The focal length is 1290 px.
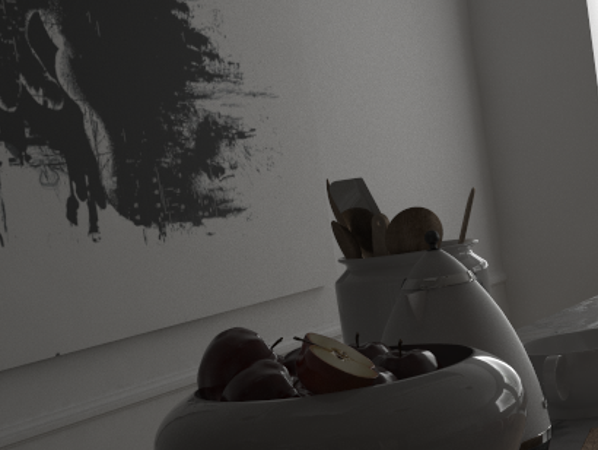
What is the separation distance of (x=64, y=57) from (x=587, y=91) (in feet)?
7.01

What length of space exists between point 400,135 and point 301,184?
67 centimetres

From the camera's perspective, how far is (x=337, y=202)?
143cm

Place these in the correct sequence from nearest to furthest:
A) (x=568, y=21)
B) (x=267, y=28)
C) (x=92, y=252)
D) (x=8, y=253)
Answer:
(x=8, y=253) < (x=92, y=252) < (x=267, y=28) < (x=568, y=21)

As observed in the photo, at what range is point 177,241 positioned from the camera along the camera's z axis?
3.13 meters

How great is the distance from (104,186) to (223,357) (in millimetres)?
2046

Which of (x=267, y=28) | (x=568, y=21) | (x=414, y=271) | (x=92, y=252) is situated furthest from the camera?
(x=568, y=21)

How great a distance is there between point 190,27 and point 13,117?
65cm

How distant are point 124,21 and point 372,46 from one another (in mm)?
1174

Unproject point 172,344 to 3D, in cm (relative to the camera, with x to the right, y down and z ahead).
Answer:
(-30, 28, 314)

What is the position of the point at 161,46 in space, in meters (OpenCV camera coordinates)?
(-0.32, -0.42, 3.17)

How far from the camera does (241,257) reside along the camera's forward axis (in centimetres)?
333

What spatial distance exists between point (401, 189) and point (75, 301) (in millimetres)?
1534

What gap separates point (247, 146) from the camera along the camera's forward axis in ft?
11.2

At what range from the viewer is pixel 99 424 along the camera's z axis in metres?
2.92

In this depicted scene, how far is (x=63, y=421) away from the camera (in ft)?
9.21

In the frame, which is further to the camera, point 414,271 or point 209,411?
point 414,271

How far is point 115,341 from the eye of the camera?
299cm

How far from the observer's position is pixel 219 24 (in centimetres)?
336

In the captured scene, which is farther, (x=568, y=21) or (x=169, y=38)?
(x=568, y=21)

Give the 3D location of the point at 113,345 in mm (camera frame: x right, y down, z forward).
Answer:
(-413, 272, 2977)

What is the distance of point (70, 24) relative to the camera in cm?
293

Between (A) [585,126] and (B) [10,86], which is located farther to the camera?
(A) [585,126]
